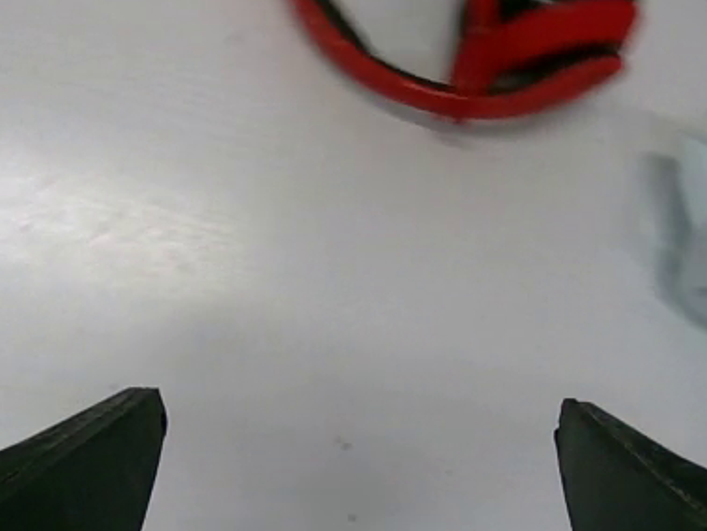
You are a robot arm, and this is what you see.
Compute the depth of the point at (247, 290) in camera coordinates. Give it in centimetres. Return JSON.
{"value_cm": 37.2}
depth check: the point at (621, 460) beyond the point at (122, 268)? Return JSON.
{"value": false}
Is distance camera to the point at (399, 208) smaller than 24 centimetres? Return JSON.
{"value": false}
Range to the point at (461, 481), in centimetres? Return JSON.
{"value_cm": 38.9}
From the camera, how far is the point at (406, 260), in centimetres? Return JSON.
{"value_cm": 38.9}
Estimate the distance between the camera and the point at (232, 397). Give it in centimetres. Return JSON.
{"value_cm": 36.8}
